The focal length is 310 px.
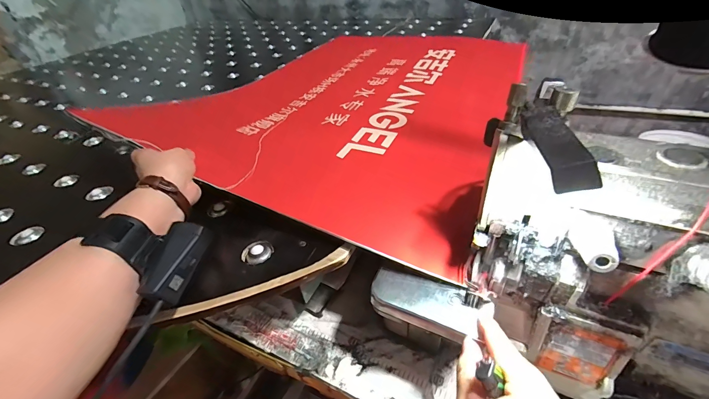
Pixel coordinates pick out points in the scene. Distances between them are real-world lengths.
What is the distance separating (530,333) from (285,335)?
266 mm

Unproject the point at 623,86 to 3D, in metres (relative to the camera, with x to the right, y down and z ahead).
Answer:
(1.214, -0.511, 1.418)

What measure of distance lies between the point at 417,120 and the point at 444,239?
276mm

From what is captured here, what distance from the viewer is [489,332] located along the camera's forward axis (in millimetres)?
255

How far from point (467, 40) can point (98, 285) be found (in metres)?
1.002

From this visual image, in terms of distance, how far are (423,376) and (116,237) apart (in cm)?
32.3

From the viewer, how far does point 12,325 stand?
0.192 meters

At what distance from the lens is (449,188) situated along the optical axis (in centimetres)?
39.2

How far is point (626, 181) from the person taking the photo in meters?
0.240

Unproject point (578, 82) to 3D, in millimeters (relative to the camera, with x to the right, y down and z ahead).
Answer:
(1025, -535, 1439)

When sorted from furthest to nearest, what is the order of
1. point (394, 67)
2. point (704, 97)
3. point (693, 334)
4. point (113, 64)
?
point (704, 97), point (113, 64), point (394, 67), point (693, 334)

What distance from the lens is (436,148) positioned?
0.471 metres

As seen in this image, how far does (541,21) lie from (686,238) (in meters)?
1.565

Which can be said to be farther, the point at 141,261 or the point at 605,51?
the point at 605,51

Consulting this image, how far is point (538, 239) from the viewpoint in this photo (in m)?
0.251

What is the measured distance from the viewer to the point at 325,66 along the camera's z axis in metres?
0.902

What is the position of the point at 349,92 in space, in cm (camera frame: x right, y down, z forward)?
(-1.0, -23.0, 67.4)

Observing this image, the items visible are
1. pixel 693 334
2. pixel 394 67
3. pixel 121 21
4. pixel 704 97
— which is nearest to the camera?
pixel 693 334

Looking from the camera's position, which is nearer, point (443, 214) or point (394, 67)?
point (443, 214)

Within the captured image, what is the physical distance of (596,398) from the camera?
0.292 m

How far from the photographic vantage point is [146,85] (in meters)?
0.883

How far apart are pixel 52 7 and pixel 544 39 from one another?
7.424ft
